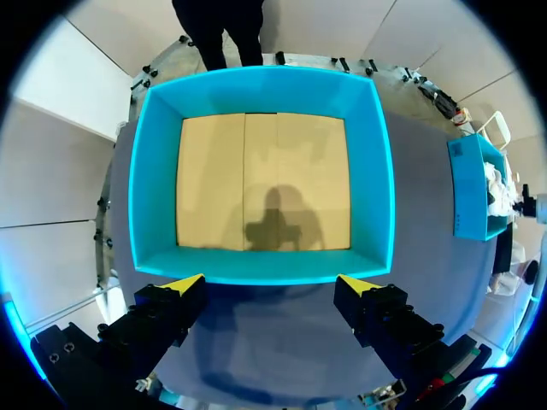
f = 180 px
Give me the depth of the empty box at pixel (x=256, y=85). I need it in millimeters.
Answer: About 248 millimeters.
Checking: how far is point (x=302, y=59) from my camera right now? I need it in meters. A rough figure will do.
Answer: Roughly 1.07 meters from the viewpoint.
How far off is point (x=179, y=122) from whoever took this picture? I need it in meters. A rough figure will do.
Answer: Maybe 0.32 meters.
